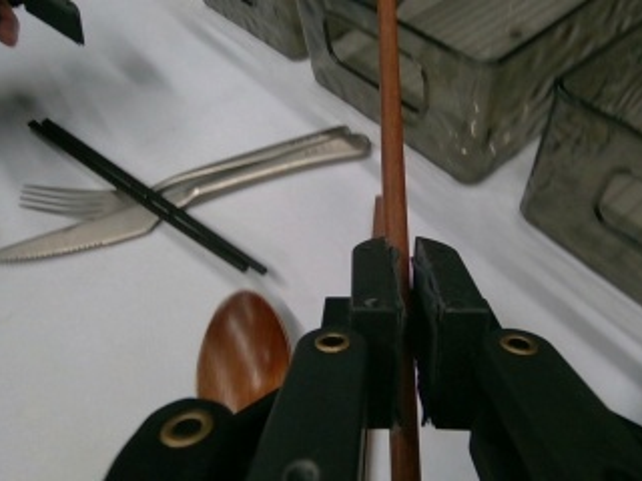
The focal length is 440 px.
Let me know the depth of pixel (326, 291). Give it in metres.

0.213 metres

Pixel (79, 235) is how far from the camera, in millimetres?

262 millimetres

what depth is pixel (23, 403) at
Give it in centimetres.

21.3 centimetres

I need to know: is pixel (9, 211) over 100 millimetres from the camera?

yes

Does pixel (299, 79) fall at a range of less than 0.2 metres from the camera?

no

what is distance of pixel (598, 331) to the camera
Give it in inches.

6.9 inches

